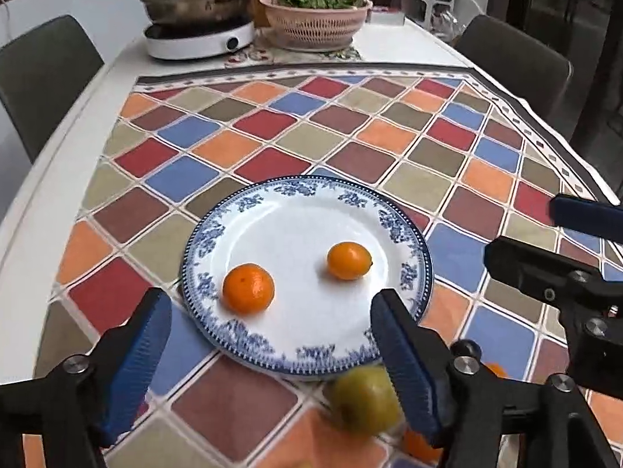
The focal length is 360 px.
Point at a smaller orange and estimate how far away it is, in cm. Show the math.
Position in the image: (349, 261)
Opposite edges: (326, 261), (372, 261)
Span in pixels = 372 − 326 = 46 px
Physical span ≈ 3.8 cm
Distance from the camera = focal length × physical span ÷ span in pixels = 360 × 3.8 ÷ 46 = 29.7 cm
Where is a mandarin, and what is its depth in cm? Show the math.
Position in the image: (249, 288)
Opposite edges: (225, 275), (269, 305)
Span in pixels = √((269 − 225)² + (305 − 275)²) = 53 px
Physical span ≈ 4.0 cm
Distance from the camera = focal length × physical span ÷ span in pixels = 360 × 4.0 ÷ 53 = 27.2 cm
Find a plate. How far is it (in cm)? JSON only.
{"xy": [217, 232], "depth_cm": 33.4}
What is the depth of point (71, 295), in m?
0.291
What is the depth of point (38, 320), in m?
0.268
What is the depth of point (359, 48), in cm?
74.5
